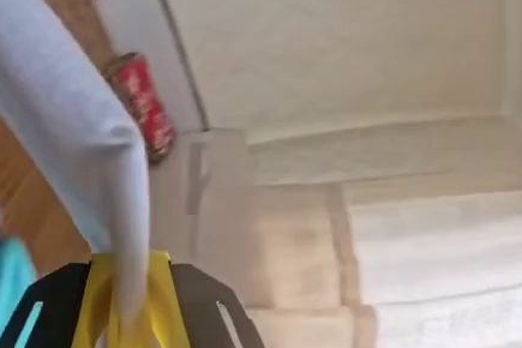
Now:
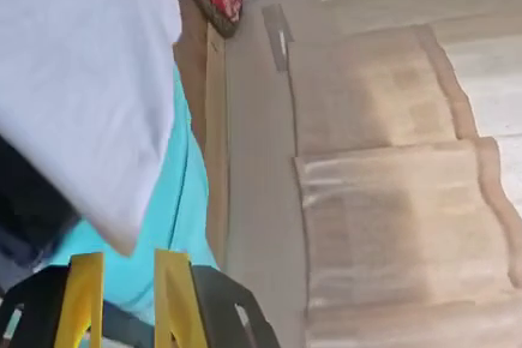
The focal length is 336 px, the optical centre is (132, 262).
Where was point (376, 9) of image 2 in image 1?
[297, 159]
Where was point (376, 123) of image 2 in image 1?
[264, 280]
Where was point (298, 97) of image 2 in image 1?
[197, 243]
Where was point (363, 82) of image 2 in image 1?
[261, 236]
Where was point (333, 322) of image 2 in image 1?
out of view
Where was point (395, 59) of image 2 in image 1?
[299, 216]
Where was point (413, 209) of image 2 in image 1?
out of view
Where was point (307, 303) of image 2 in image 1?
out of view
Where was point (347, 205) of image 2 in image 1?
out of view
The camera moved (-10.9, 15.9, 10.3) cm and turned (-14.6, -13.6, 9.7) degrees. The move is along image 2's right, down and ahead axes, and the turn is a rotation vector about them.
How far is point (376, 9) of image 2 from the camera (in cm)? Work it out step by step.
Same point in image 1: (297, 159)
Lens distortion: too large to triangulate
Estimated depth ≈ 120.7 cm
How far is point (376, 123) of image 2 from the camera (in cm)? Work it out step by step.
Same point in image 1: (264, 280)
Lens distortion: too large to triangulate
Estimated depth ≈ 96.2 cm
